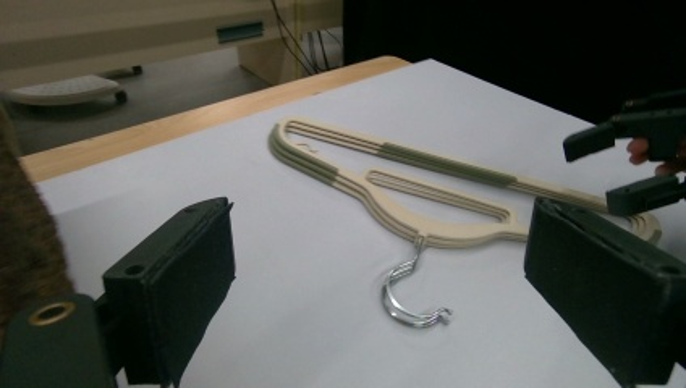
Question: Say how far the point at <67, 189> is from the point at <282, 164>.
A. 0.064 meters B. 0.096 meters C. 0.212 meters D. 0.142 meters
Answer: C.

Question: Looking at this photo, what's the depth of the point at <282, 164>?
A. 0.231 meters B. 0.394 meters
Answer: B.

Question: Please compute the straight-line distance between the point at <604, 194> and the point at <424, 361>.
A. 1.210 meters B. 0.298 meters C. 0.601 meters
Answer: B.

Question: Quick check: how far is the point at <654, 133> from the point at <156, 168>?
A. 0.248 meters B. 0.459 meters
Answer: B.

Question: Is the point at <424, 361> out past 0.5 meters from the camera?
A. Yes B. No
Answer: B.

